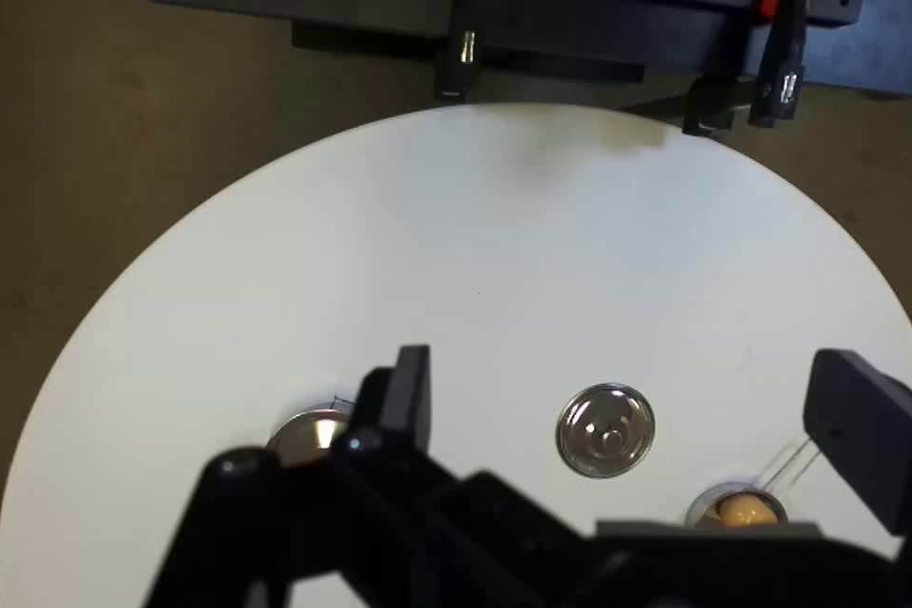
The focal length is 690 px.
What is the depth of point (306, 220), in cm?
57.0
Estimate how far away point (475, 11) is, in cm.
41.0
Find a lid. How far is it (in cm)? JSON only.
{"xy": [604, 424], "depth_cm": 63.6}
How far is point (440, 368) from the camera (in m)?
0.608
